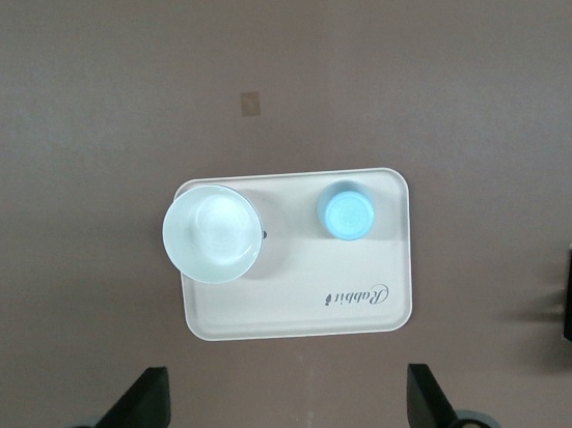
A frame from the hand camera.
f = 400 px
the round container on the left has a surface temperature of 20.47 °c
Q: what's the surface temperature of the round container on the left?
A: its surface temperature is 20.47 °c.
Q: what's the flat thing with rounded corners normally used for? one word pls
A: serving
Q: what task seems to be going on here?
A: arranging dishes on a tray
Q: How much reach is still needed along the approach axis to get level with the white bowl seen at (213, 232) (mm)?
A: 353mm
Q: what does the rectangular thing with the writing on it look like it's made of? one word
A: plastic
